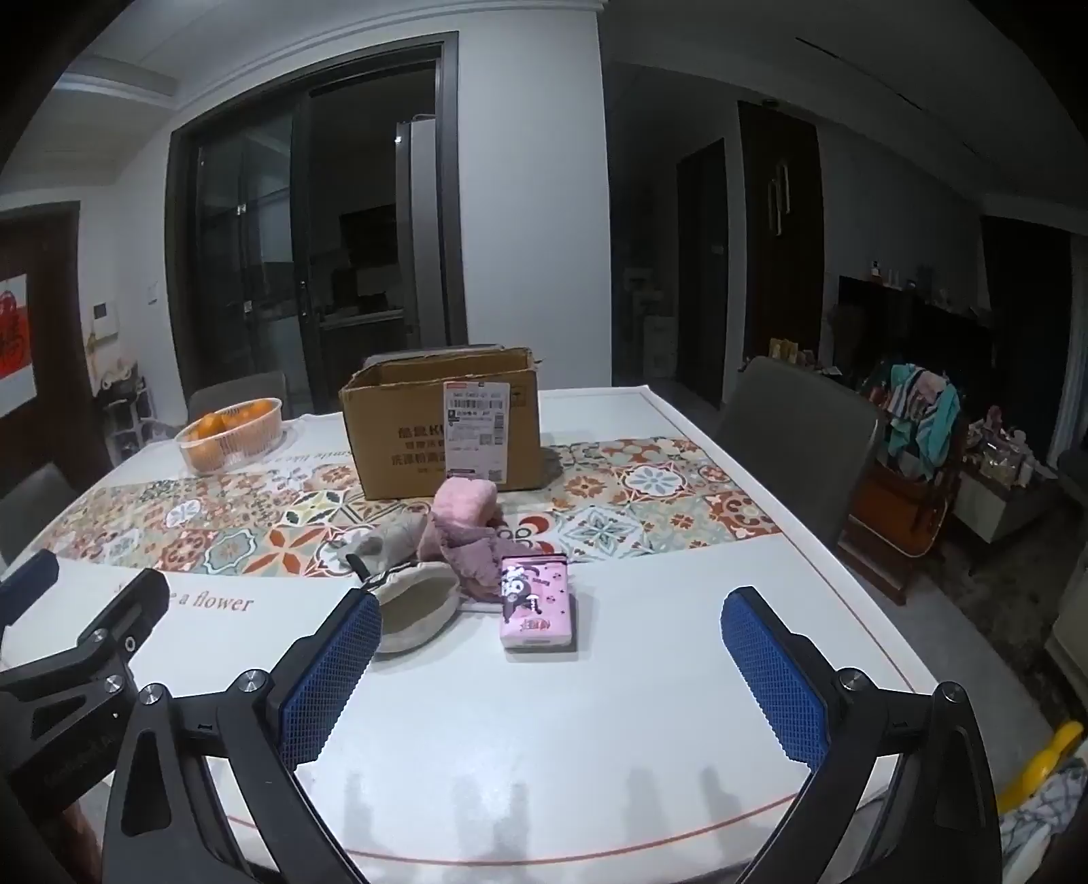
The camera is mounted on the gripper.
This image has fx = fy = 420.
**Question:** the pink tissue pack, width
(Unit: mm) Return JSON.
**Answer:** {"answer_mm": 50}

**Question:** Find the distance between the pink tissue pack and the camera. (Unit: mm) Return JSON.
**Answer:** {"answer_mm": 301}

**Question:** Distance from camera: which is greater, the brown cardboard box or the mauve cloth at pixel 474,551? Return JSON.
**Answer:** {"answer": "brown cardboard box"}

